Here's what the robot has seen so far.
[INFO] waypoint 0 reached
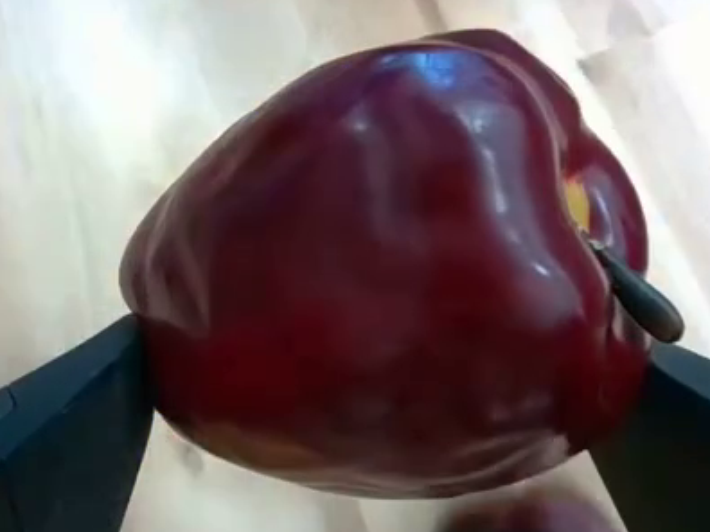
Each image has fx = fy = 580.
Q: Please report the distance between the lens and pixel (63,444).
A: 7.0 cm.
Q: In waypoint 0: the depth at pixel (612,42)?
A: 22.7 cm.
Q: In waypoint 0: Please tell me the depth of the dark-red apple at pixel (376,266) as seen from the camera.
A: 7.1 cm.
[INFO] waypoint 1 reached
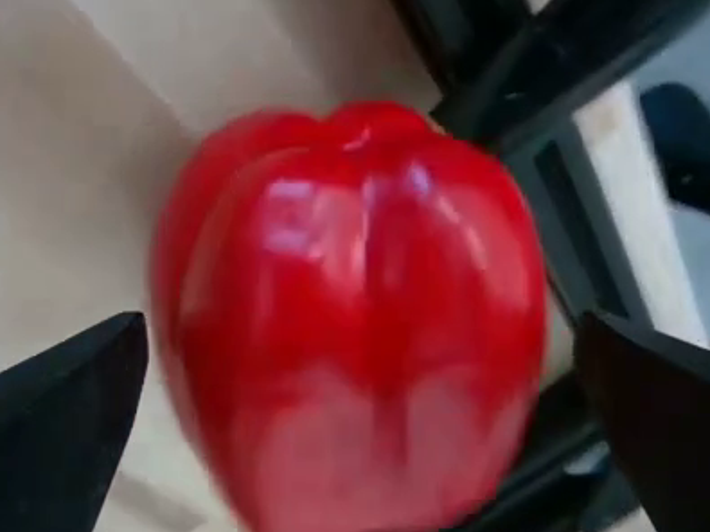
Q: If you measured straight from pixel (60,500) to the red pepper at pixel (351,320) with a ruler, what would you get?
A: 4.7 cm.
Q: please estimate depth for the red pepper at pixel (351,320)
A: 9.0 cm.
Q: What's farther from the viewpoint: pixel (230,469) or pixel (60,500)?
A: Pixel (230,469).
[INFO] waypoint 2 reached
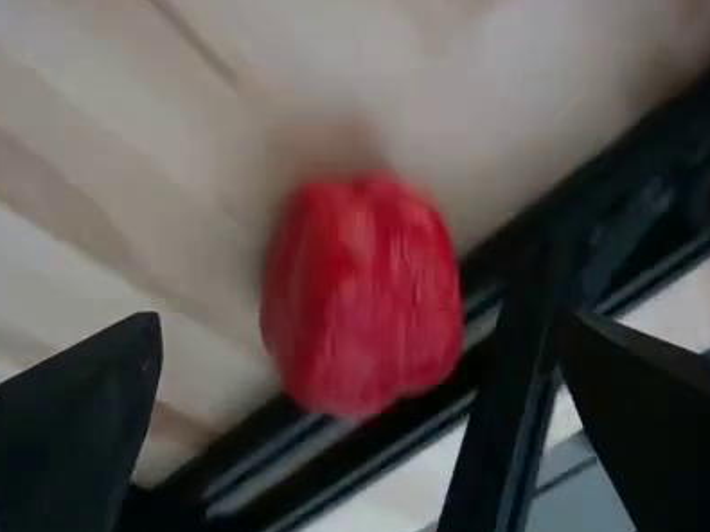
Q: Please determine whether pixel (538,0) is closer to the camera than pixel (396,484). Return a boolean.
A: True
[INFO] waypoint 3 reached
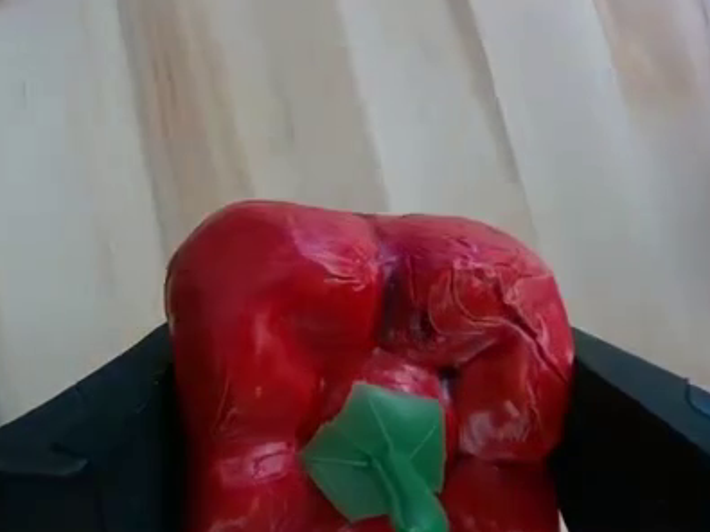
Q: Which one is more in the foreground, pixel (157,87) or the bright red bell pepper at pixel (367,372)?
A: The bright red bell pepper at pixel (367,372).
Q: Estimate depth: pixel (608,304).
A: 20.0 cm.
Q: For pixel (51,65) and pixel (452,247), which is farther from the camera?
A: Pixel (51,65).
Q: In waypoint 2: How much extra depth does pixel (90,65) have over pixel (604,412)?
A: 7.2 cm.
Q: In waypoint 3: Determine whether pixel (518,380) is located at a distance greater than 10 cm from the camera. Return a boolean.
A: False
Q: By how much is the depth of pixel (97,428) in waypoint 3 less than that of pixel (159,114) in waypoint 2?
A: 11.9 cm.
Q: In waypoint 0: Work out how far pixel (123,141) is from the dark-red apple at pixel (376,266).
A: 19.1 cm.
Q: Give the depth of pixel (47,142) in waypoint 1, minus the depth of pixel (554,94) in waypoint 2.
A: -9.5 cm.
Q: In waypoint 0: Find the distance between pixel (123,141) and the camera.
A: 22.8 cm.
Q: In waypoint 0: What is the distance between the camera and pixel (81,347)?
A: 8.7 cm.
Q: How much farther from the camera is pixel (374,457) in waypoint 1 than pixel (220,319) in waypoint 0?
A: 2.0 cm.
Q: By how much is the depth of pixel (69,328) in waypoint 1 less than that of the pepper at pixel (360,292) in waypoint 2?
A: 4.0 cm.
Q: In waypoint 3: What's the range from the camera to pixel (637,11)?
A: 21.4 cm.
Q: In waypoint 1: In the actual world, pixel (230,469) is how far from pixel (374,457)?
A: 2.4 cm.
